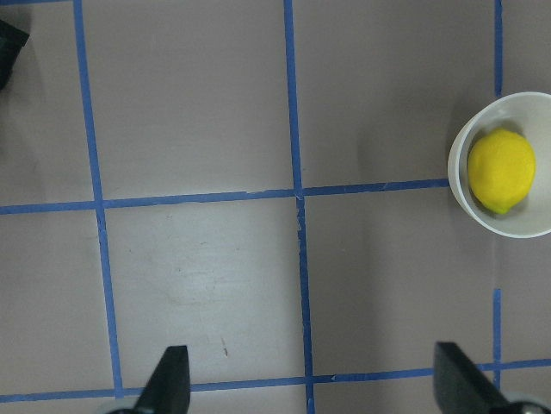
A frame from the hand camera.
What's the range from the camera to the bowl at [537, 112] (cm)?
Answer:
45.5 centimeters
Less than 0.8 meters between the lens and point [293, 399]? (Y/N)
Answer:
Y
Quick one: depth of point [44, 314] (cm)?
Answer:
51.0 centimeters
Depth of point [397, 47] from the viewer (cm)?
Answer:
45.8 centimeters
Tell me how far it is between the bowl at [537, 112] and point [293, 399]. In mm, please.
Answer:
460 millimeters
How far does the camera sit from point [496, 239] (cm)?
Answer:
50.4 centimeters
